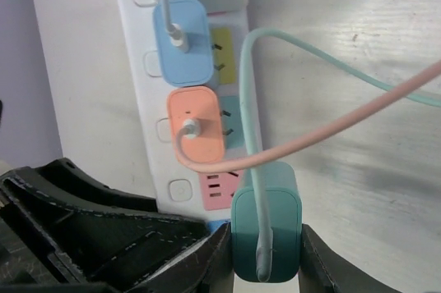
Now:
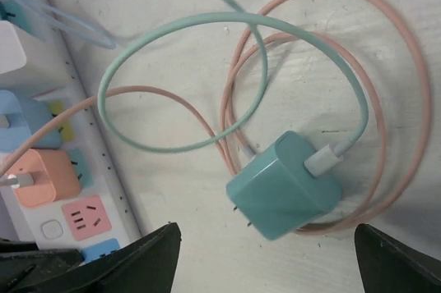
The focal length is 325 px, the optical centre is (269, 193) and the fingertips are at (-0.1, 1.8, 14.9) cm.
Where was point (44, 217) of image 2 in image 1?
[177, 173]
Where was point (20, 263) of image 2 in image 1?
[141, 226]
